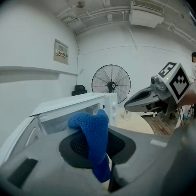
Question: Next, the distance between the spot at pixel (43,82) and the blue cloth located at (92,139). No need to be exact.
Answer: I get 126 centimetres.

Question: Next, the distance between the spot at pixel (46,65) and the spot at pixel (64,95). No need to be exact.
Answer: I get 74 centimetres.

Question: Next, the distance between the spot at pixel (145,87) and the spot at pixel (66,62). No need to be exact.
Answer: I get 221 centimetres.

Question: Next, the distance between the spot at pixel (48,84) and the spot at pixel (124,78). No need to be exact.
Answer: I get 149 centimetres.

Question: What is the distance between the camera and the blue cloth located at (92,139)? No need to be exact.
Answer: Roughly 6 centimetres.

